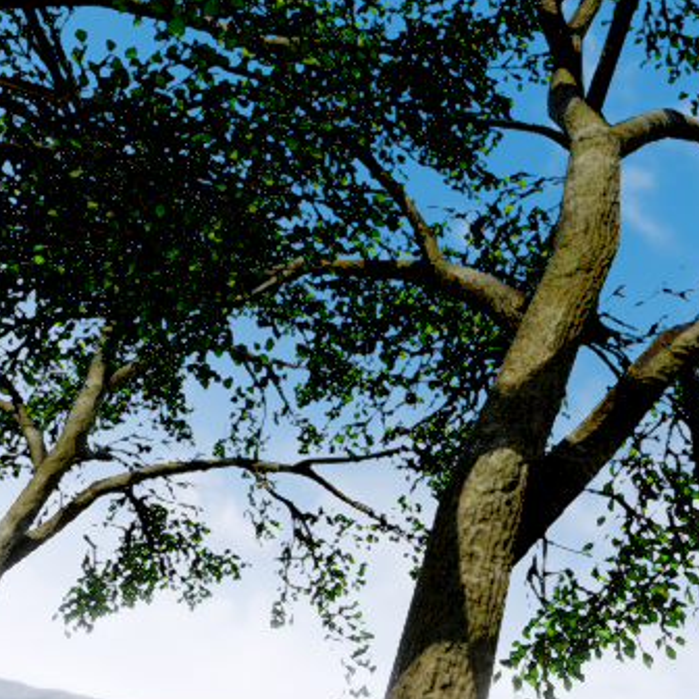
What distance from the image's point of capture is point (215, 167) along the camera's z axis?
926 centimetres

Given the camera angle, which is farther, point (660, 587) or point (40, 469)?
point (40, 469)

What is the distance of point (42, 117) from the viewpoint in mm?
8534

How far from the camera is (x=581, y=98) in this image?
9.60 metres

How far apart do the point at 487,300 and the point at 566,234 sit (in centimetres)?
132

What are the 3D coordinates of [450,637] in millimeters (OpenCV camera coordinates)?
(759, 2110, 4683)

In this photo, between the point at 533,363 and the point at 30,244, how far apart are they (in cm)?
1058

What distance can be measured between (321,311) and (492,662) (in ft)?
21.3

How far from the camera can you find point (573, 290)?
6320mm

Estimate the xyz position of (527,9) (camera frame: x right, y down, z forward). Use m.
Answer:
(4.15, -7.69, 15.16)

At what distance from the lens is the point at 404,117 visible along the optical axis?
16052mm

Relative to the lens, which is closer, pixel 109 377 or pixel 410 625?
pixel 410 625

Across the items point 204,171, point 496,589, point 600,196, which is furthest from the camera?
point 204,171

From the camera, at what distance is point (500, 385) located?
19.2 feet

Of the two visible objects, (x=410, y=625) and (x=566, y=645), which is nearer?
(x=410, y=625)

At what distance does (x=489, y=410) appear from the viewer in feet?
18.8

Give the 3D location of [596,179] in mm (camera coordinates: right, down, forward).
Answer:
(2817, -1901, 7295)

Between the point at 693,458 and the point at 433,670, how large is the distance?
6.31 m

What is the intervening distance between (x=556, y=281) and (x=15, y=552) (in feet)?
66.0

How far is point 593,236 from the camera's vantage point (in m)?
6.69

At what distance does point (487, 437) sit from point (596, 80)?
5847mm

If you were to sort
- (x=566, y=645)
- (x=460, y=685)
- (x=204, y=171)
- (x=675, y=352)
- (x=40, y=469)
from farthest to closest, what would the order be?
(x=40, y=469) → (x=566, y=645) → (x=204, y=171) → (x=675, y=352) → (x=460, y=685)

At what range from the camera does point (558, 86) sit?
10.4 meters
